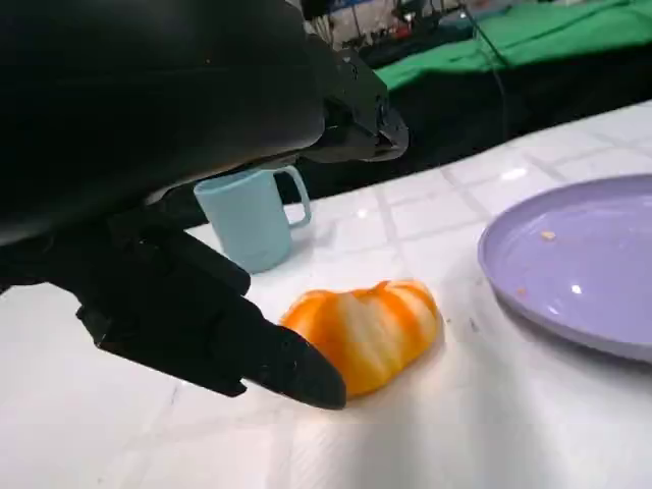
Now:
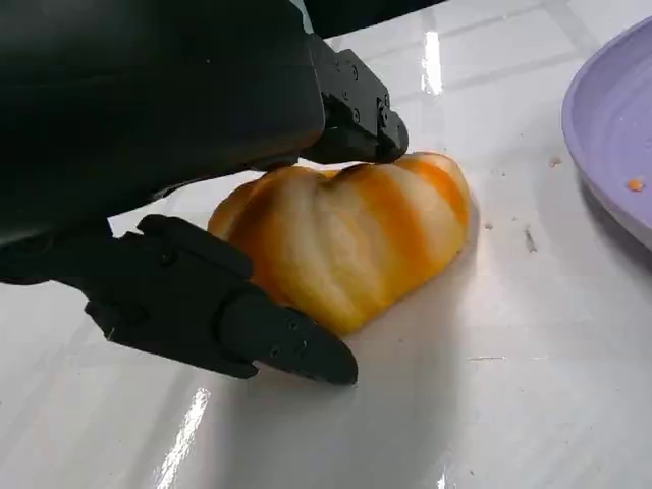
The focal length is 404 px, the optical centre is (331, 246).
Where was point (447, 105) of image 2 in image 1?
[405, 250]
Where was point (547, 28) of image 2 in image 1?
[458, 203]
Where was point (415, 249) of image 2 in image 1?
[414, 332]
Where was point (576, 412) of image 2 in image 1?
[514, 404]
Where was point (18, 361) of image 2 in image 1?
[100, 453]
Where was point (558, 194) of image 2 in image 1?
[484, 300]
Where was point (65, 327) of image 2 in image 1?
[140, 422]
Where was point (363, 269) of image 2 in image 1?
[388, 345]
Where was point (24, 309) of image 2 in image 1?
[86, 416]
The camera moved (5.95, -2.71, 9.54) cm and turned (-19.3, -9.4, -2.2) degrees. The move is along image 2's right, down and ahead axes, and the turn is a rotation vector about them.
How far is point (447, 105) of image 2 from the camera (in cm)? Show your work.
In image 1: (405, 250)
Lens distortion: small
With the camera's turn undone = (405, 250) rotated by (19.3, 9.4, 2.2) degrees = (486, 110)
Disparity in x = 486 - 447 = 39 px
Pixels from centre = 486 - 331 = 155 px
Depth = (focal length * move right - pixels from centre * move ahead) / disparity = (404 * 5.95 - 155 * 9.54) / 39 = (2403.8 - 1478.7) / 39 = 925.1 / 39 = 23.7 cm
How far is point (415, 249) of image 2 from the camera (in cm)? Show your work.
In image 1: (414, 332)
Lens distortion: small
With the camera's turn undone = (414, 332) rotated by (19.3, 9.4, 2.2) degrees = (484, 199)
Disparity in x = 484 - 415 = 69 px
Pixels from centre = 484 - 331 = 153 px
Depth = (focal length * move right - pixels from centre * move ahead) / disparity = (404 * 5.95 - 153 * 9.54) / 69 = (2403.8 - 1459.62) / 69 = 944.18 / 69 = 13.7 cm
